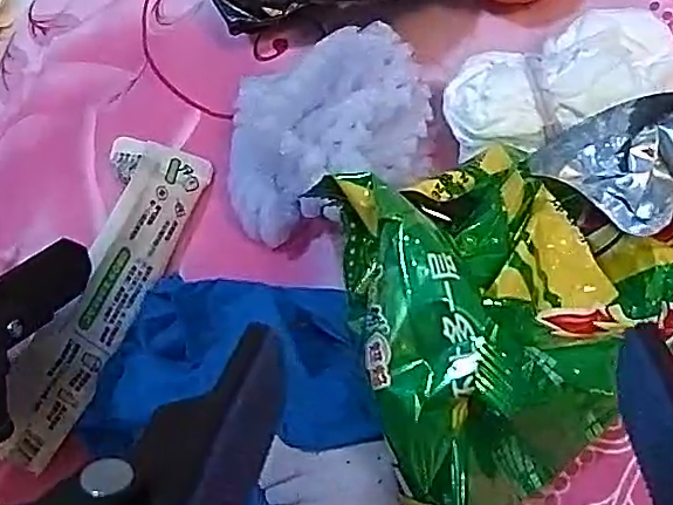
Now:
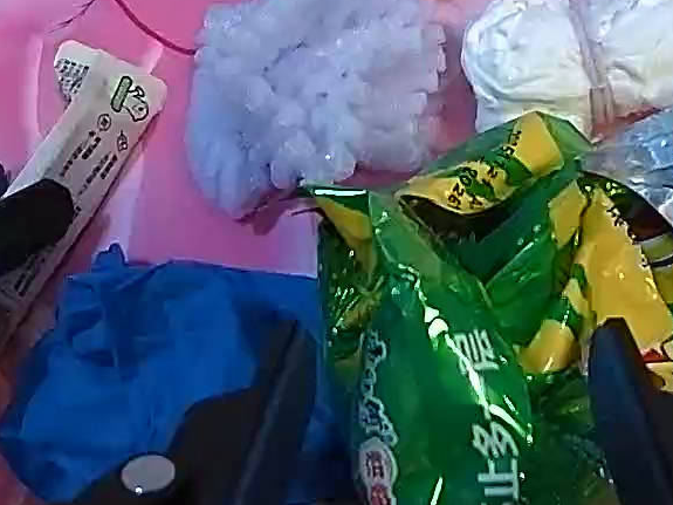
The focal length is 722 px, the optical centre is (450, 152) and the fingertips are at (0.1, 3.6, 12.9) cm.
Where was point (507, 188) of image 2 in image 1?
[474, 185]
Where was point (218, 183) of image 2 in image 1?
[257, 218]
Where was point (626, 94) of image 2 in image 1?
[571, 127]
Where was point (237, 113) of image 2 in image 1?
[271, 157]
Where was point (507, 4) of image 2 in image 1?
[476, 64]
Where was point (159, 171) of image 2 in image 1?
[208, 214]
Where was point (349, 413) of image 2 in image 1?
[362, 362]
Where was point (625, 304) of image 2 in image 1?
[568, 268]
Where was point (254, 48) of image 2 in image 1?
[284, 108]
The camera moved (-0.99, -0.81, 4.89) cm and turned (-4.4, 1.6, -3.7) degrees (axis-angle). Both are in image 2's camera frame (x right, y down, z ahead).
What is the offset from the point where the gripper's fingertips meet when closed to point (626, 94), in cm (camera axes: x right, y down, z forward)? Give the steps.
Match in image 1: (571, 127)
Lens distortion: small
With the camera's turn undone = (571, 127) rotated by (4.4, -1.6, 3.7) degrees = (554, 79)
Parallax in x = 554 - 626 = -72 px
Pixels from centre = 554 - 450 = 104 px
Depth = (focal length * move right - pixels from centre * move ahead) / parallax = (722 * (-0.99) - 104 * 4.89) / (-72) = (-714.78 - 508.56) / (-72) = -1223.34 / (-72) = 17.0 cm
Right of the camera = (x - centre x) * depth / focal length = (626 - 450) * 17.0 / 722 = 4.1 cm
Down from the camera = (y - centre y) * depth / focal length = (94 - 152) * 17.0 / 722 = -1.4 cm
From the fingertips = (right, down, depth) - fingertips = (4.1, -1.4, 17.0) - (0.1, 3.6, 12.9) = (4.0, -5.0, 4.1) cm
If I closed now, would that point be between the fingertips? no
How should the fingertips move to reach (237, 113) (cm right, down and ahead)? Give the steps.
Match in image 1: (271, 157)
Lens distortion: too large to triangulate
Depth by eye: about 16.5 cm
Right of the camera: about -5.1 cm
Down from the camera: about -0.9 cm
From the fingertips = (right, down, depth) - fingertips = (-5.1, -0.9, 16.5) - (0.1, 3.6, 12.9) = (-5.2, -4.5, 3.6) cm
If I closed now, would that point be between the fingertips? no
